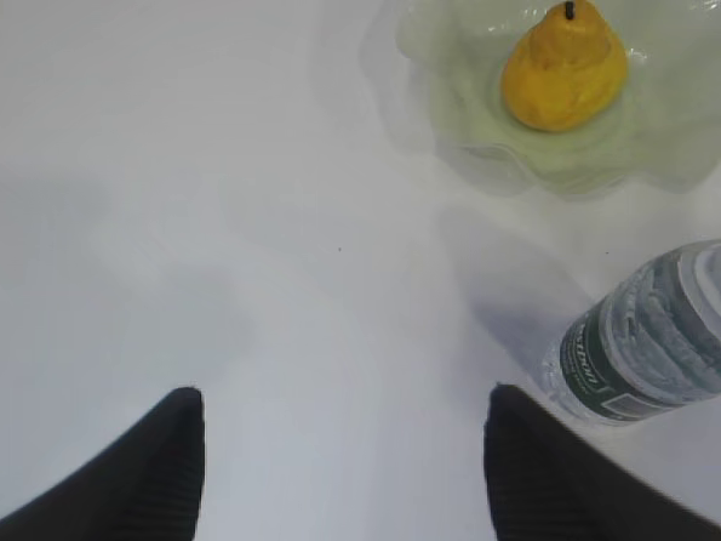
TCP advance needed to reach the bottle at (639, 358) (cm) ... 11.6
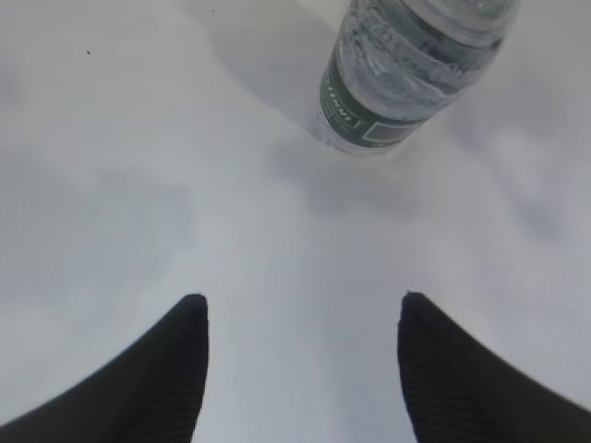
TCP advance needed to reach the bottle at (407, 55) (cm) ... 6.0
